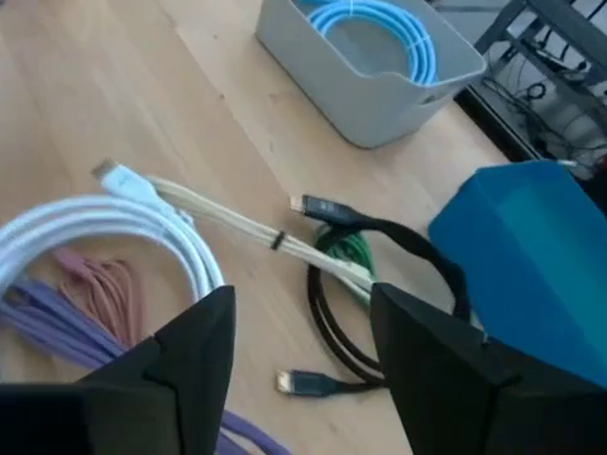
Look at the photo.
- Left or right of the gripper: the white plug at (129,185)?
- left
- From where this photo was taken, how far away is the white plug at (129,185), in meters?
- 0.239 m
